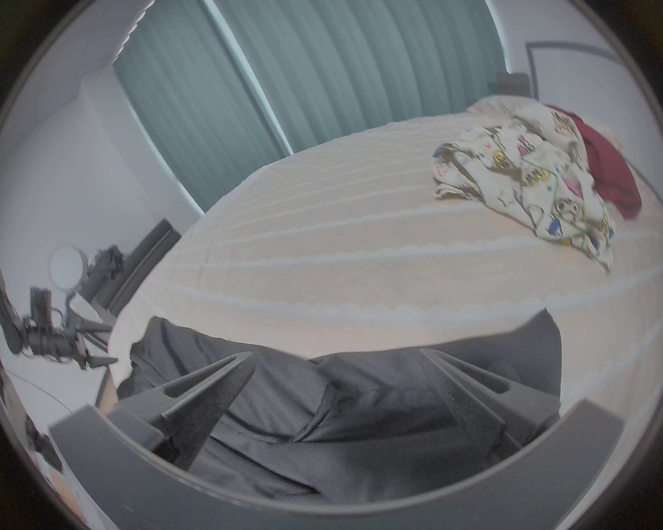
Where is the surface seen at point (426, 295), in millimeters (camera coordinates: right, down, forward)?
(88, 28, 153)

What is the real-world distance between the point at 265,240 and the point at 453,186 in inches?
13.44

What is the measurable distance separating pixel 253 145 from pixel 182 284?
59.49 inches

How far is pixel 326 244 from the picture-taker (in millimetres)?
259

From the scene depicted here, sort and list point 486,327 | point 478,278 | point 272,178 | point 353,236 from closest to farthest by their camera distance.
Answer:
point 486,327 → point 478,278 → point 353,236 → point 272,178

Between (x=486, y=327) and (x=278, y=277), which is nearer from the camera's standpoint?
(x=486, y=327)

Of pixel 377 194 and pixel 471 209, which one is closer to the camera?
pixel 471 209

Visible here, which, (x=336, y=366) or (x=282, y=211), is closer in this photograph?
(x=336, y=366)

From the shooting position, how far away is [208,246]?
1.511 feet

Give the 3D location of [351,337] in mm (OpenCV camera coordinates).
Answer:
(18, 65, 155)

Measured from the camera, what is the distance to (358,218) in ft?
0.894

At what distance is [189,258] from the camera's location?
1.553 ft

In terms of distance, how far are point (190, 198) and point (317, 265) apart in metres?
2.549

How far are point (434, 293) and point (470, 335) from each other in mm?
49

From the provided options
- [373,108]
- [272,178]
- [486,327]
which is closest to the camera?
[486,327]

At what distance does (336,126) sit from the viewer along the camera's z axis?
1127mm

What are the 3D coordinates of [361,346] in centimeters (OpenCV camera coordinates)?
(2.6, 7.0, 14.5)

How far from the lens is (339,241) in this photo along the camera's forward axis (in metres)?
0.252

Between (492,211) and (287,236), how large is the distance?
0.322 m

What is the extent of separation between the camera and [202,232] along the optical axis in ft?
2.006

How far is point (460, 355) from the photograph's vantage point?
0.102m

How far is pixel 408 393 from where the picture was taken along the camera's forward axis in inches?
3.88

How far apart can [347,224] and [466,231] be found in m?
0.165
